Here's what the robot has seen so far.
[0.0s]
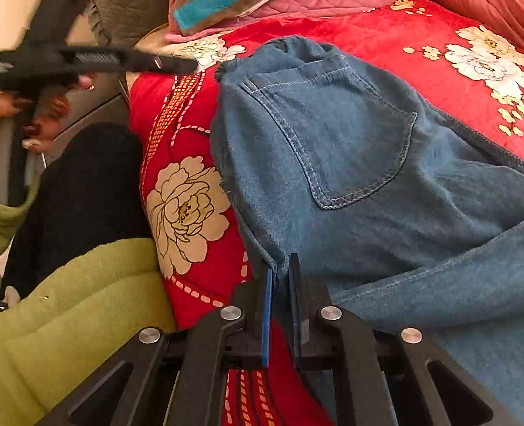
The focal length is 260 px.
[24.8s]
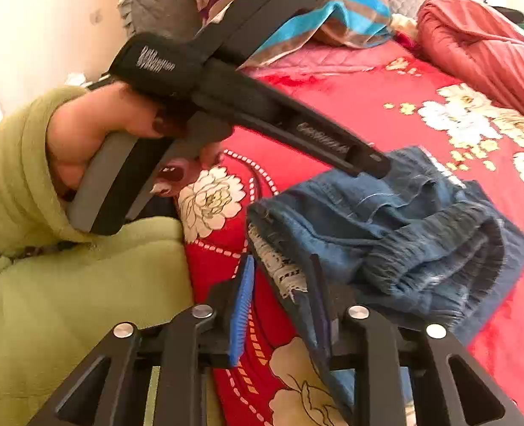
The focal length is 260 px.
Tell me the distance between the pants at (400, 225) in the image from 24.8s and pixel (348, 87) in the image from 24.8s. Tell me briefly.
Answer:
approx 40.2 centimeters
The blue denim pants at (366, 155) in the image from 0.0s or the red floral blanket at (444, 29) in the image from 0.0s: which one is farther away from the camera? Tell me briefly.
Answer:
The farther one is the red floral blanket.
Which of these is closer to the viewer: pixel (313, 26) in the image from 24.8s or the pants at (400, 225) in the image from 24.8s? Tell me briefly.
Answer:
The pants at (400, 225) in the image from 24.8s is nearer.
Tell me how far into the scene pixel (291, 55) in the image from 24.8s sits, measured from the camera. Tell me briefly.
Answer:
About 59.0 centimeters.
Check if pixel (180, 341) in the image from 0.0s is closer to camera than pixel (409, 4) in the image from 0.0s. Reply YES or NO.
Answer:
YES.
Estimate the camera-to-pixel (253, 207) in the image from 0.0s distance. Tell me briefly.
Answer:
Looks like 12.4 centimeters.
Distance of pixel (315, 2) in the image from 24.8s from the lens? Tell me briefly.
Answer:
Close to 8.6 centimeters.
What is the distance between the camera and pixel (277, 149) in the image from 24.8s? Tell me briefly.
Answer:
The depth is 31.9 centimeters.
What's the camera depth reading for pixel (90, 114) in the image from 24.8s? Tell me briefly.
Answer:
About 10.2 centimeters.
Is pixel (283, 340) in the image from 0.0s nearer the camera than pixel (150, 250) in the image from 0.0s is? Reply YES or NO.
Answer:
YES.
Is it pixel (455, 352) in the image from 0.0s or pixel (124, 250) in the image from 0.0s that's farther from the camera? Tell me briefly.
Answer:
Pixel (124, 250) in the image from 0.0s, by depth.
